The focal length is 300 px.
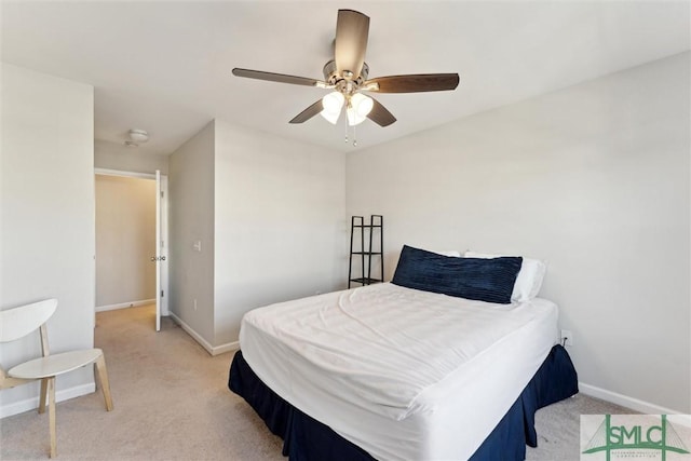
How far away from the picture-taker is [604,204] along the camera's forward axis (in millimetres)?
2277

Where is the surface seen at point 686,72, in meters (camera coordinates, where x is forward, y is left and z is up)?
(1.98, -2.29, 1.06)

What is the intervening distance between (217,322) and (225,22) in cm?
267

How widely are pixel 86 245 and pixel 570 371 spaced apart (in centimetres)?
392

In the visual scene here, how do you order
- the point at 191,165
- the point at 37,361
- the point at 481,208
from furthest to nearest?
the point at 191,165
the point at 481,208
the point at 37,361

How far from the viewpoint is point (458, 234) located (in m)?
3.15

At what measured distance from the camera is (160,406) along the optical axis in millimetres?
2191

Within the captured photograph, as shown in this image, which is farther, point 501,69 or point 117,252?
point 117,252

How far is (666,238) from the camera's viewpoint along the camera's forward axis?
203cm

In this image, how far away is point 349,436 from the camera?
1256 millimetres

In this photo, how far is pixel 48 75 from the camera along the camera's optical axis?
2225mm

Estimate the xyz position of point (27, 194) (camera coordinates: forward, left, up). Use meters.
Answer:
(2.14, 2.30, 0.26)

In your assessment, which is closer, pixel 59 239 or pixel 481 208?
pixel 59 239

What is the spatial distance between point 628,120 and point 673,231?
2.79ft

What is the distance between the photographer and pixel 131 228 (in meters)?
4.98

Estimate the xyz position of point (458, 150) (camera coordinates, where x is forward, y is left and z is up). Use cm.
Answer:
(315, -120, 85)

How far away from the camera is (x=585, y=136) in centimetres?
237

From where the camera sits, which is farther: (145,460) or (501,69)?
(501,69)

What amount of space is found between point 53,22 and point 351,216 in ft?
11.1

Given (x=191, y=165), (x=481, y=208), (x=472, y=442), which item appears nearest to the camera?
(x=472, y=442)

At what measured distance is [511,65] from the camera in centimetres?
213

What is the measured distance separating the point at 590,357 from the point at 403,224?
2.12 metres

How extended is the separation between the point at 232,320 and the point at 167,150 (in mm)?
2719
